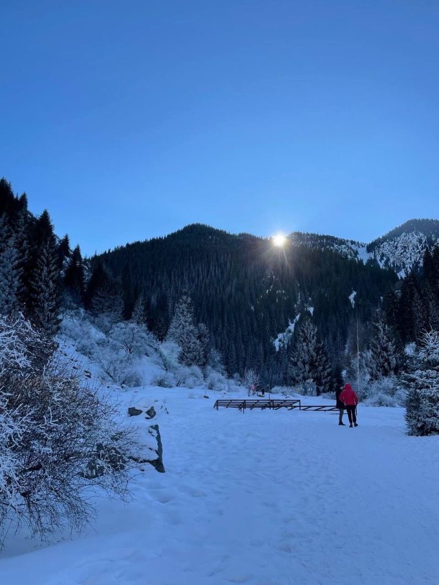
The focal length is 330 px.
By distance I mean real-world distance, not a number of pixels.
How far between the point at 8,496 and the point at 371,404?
33223 mm

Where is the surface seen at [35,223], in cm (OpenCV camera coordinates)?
(-3018, -1136, 5453)

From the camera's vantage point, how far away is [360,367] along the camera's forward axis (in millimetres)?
57500

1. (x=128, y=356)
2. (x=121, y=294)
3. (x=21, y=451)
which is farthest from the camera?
(x=121, y=294)

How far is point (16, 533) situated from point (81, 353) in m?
33.8

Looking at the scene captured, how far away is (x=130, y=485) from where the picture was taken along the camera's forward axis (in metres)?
6.67

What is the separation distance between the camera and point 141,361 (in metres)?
44.4

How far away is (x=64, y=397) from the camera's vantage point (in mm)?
4664

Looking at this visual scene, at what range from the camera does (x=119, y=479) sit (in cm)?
629

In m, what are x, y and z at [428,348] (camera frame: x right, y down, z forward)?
(8.77, 2.34, 13.95)

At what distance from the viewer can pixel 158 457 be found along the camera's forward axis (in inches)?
316

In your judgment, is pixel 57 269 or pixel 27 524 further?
pixel 57 269

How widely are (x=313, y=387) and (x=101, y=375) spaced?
31.0m

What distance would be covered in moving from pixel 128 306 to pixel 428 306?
174 feet

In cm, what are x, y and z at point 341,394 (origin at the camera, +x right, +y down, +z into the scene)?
(577, 482, 1566)

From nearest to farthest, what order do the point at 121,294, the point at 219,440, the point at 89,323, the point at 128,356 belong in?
the point at 219,440, the point at 128,356, the point at 89,323, the point at 121,294

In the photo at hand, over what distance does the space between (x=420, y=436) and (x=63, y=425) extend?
13248 mm

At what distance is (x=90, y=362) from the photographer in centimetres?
3216

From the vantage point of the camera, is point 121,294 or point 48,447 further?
point 121,294

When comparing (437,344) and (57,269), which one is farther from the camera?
(57,269)

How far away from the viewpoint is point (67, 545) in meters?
4.14

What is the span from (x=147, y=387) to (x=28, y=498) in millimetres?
30001

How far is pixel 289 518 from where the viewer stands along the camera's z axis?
17.6 feet
